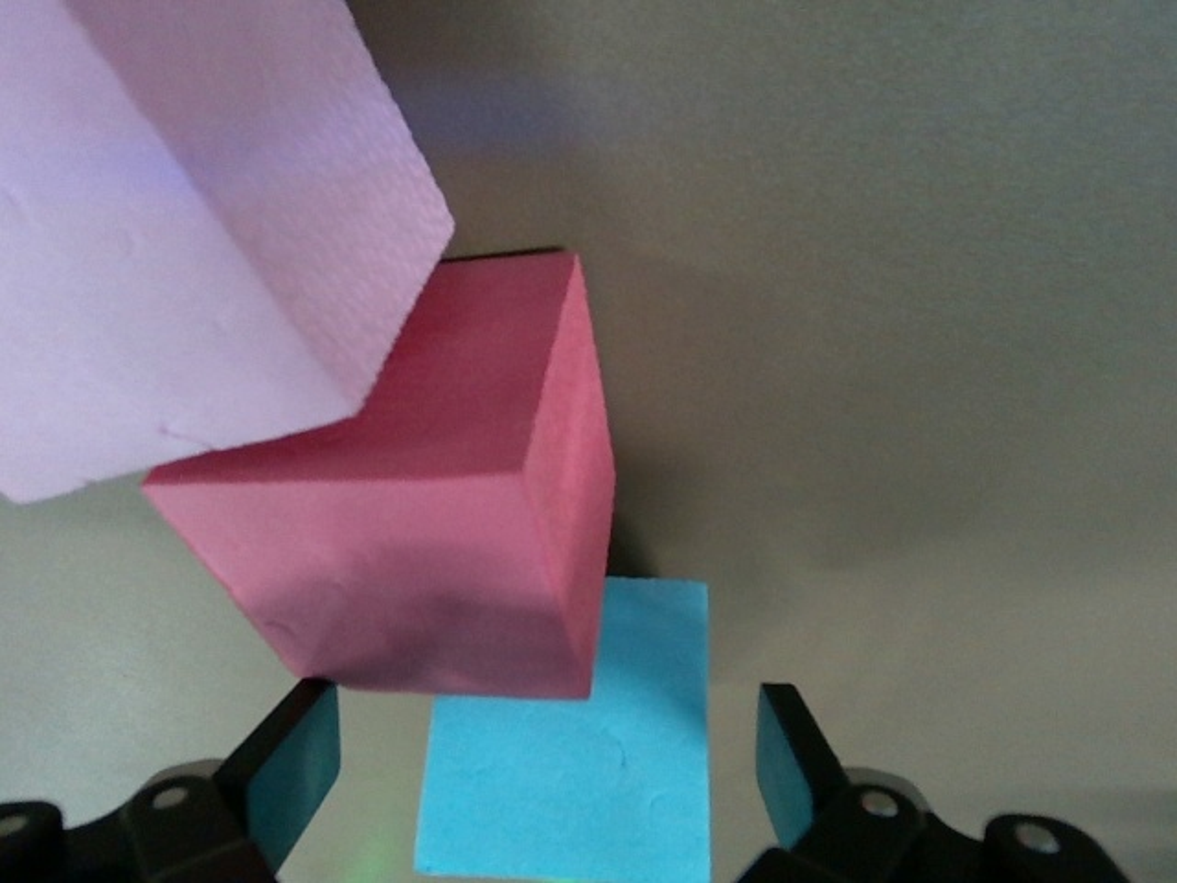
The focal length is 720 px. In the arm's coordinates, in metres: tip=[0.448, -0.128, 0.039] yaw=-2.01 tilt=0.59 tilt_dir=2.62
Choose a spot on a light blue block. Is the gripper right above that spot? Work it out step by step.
Light blue block: at (572, 755)
Going straight down, the gripper lands at: (549, 719)
Gap right in the image ≈ 0.007 m
Gap up in the image ≈ 0.009 m, after correcting for the viewing angle (in raw pixels, the point is below the landing spot)
Image right, in the arm's axes = (cos(yaw), sin(yaw)) = (cos(-2.01), sin(-2.01)) = (-0.425, -0.905)
Image up, in the arm's axes = (-sin(yaw), cos(yaw)) = (0.905, -0.425)
Move = gap right × image right + gap up × image up = 0.007 × (-0.425, -0.905) + 0.009 × (0.905, -0.425) = (0.005, -0.010) m
Goal = tip + move = (0.448, -0.128) + (0.005, -0.010) = (0.453, -0.138) m
Length of the move = √(0.005² + (-0.010)²) = 0.011 m
Lined up (within 0.02 m)? 0.011 < 0.02, so yes
